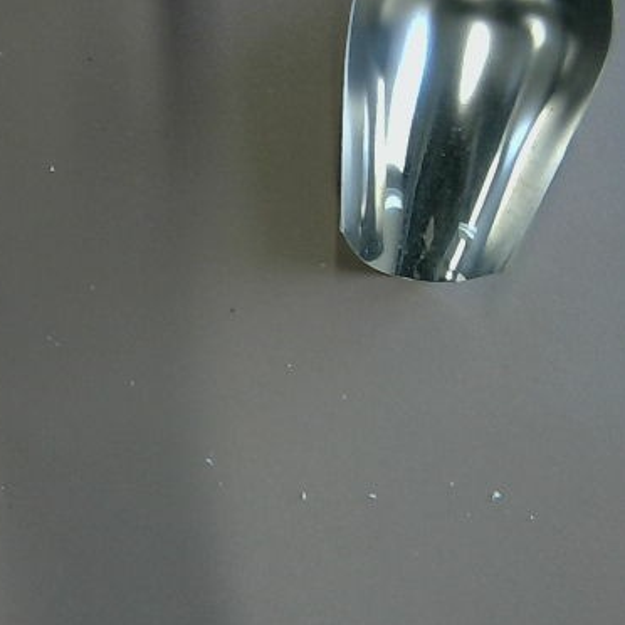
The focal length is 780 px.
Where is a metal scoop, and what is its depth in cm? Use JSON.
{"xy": [481, 27], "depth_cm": 30.0}
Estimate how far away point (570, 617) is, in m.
0.325
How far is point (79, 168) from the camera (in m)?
0.329
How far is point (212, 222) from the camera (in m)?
0.328
